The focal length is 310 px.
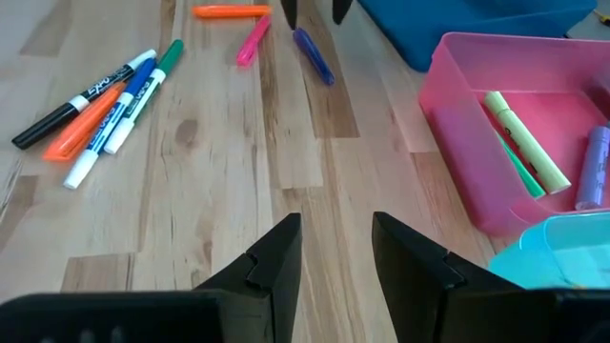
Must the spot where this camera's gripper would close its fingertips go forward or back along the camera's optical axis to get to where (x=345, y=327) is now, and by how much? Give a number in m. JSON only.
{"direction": "forward", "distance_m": 0.093}

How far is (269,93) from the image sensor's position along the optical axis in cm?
29.9

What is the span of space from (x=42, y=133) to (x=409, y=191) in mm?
294

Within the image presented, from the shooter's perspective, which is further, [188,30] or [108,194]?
[188,30]

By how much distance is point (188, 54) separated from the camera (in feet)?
1.012

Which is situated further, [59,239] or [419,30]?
[419,30]

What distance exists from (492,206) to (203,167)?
0.227 m

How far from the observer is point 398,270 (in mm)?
80

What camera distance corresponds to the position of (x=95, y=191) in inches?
8.67

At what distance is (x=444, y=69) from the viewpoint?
277 mm

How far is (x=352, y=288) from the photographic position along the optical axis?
216 mm

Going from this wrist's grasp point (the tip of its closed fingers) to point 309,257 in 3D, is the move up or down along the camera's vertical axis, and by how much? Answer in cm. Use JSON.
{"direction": "down", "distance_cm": 4.4}

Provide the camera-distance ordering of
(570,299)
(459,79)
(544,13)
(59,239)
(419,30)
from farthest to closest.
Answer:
1. (544,13)
2. (419,30)
3. (459,79)
4. (59,239)
5. (570,299)

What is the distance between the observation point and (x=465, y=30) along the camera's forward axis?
0.306m

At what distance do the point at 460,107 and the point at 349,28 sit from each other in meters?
0.188

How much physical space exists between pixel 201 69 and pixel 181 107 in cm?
5.2

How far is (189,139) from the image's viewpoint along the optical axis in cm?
25.7

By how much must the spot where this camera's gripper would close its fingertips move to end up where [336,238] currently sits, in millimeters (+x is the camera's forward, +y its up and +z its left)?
(124, -32, -9)

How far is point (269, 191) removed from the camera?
0.802 ft

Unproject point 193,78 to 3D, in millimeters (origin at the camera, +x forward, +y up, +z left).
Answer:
(293, 88, 113)

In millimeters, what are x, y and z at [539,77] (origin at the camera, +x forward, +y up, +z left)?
(351, 107, -262)

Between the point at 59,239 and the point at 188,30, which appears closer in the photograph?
the point at 59,239

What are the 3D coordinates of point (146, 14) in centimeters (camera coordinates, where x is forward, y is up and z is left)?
(32.9, 16.9, 17.8)

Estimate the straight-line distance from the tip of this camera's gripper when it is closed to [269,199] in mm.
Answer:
139

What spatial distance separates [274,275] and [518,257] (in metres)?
0.208

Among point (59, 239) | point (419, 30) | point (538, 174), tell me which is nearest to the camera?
point (59, 239)

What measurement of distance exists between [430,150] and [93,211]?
28.3cm
